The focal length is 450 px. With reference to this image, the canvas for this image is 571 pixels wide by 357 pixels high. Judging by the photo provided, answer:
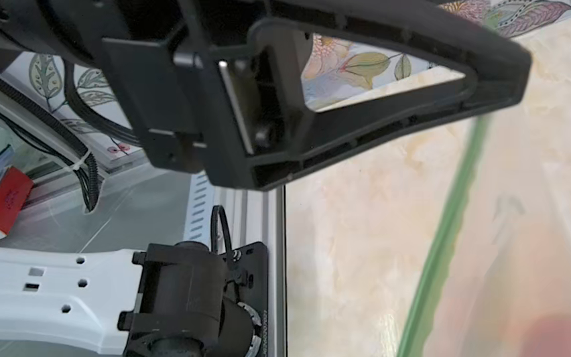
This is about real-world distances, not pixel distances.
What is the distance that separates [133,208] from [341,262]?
34.0 centimetres

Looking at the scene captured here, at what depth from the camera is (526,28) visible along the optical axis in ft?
1.843

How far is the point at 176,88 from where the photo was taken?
119mm

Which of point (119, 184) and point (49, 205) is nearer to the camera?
point (119, 184)

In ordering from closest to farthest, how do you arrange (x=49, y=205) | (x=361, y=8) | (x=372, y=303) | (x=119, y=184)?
(x=361, y=8), (x=372, y=303), (x=119, y=184), (x=49, y=205)

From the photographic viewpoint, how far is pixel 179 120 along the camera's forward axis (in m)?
0.127

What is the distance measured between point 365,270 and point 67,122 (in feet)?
1.536

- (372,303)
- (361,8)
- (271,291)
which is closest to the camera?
(361,8)

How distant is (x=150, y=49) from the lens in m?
0.114

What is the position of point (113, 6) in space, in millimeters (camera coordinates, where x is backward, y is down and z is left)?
(-111, -36, 36)

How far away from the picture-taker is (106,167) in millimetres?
767

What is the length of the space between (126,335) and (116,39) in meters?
0.303

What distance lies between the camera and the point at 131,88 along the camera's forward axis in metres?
0.126

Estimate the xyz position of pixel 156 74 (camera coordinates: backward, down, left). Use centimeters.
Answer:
(-11.9, -2.4, 2.9)

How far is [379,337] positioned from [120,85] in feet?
1.206

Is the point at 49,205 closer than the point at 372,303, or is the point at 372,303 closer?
the point at 372,303

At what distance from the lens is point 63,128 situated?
705 millimetres

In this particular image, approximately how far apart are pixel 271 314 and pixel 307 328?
4.3 centimetres

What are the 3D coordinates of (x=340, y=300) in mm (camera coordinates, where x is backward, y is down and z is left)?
(-469, 116, -59)

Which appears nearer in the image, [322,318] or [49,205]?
[322,318]

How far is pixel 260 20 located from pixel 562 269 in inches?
14.92

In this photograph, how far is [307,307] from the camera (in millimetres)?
484

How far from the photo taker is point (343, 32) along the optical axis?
10.3cm
